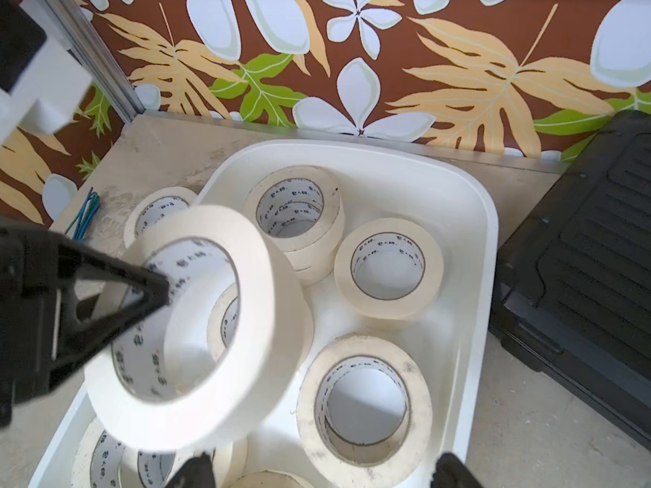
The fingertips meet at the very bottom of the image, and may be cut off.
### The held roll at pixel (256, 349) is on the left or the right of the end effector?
left

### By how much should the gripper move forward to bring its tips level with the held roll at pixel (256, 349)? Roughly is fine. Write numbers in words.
six centimetres

